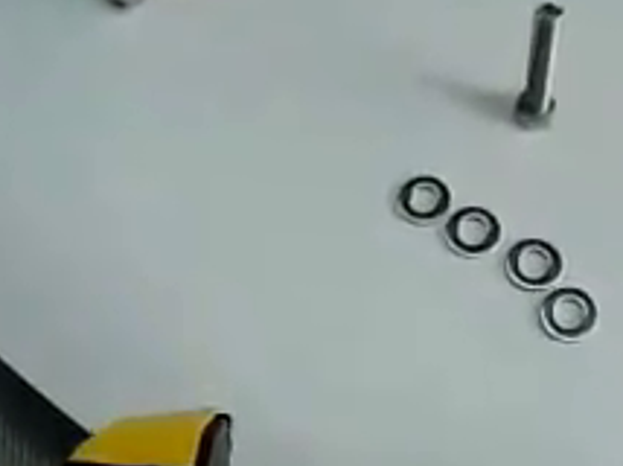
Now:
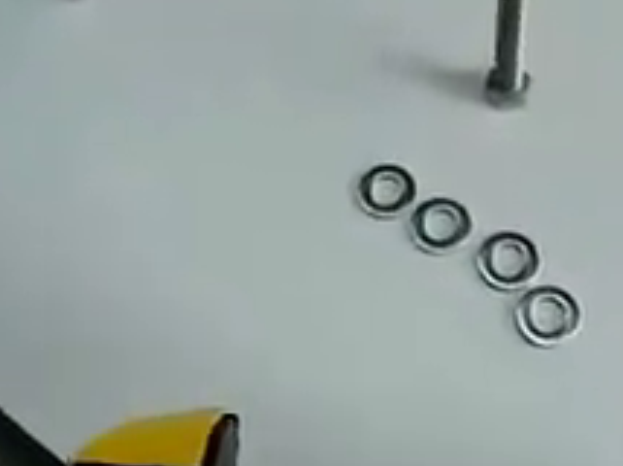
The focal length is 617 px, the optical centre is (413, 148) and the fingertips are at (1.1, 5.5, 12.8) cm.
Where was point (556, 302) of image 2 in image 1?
[576, 303]
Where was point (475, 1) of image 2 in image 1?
[507, 31]
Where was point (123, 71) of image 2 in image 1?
[170, 83]
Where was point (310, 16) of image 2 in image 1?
[350, 38]
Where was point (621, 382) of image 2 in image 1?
out of view
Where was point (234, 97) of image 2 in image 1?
[277, 111]
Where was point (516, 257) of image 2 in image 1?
[541, 262]
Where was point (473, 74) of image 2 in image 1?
[504, 97]
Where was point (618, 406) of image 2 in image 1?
out of view
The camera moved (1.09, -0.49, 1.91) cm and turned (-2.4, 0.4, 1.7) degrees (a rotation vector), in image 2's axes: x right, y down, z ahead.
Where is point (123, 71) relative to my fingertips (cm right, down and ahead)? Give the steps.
Same point in image 1: (170, 83)
Lens distortion: too large to triangulate
Depth ≈ 24.9 cm
Right of the camera ≈ -12.8 cm
Down from the camera ≈ -3.4 cm
From the fingertips = (right, down, depth) - fingertips = (-12.8, -3.4, 24.9) - (1.1, 5.5, 12.8) = (-13.9, -8.9, 12.1) cm
Would the fingertips close on that exact spot? no
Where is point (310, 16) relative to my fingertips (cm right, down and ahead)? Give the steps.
Same point in image 1: (350, 38)
Lens distortion: too large to triangulate
Depth ≈ 25.0 cm
Right of the camera ≈ -4.3 cm
Down from the camera ≈ -5.5 cm
From the fingertips = (right, down, depth) - fingertips = (-4.3, -5.5, 25.0) - (1.1, 5.5, 12.8) = (-5.4, -11.0, 12.2) cm
Would the fingertips close on that exact spot? no
